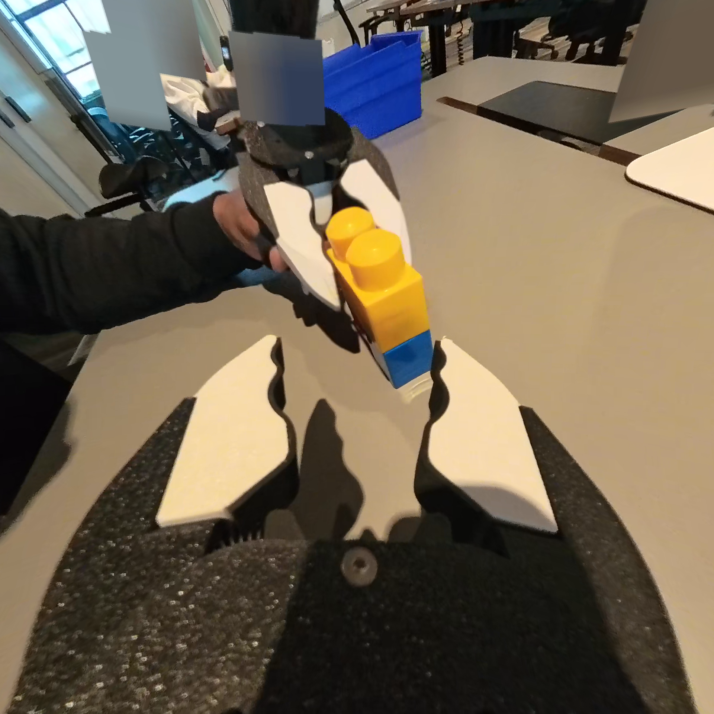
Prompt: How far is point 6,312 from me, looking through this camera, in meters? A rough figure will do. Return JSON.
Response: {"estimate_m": 0.30}

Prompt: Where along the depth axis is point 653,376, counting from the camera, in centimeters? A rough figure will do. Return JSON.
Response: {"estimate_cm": 16}

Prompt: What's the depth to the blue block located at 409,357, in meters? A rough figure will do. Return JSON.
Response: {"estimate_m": 0.18}

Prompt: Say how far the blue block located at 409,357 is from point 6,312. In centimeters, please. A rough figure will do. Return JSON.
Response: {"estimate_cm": 41}

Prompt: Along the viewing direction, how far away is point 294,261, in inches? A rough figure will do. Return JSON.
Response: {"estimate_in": 7}

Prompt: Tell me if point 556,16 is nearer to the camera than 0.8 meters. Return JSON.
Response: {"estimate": false}

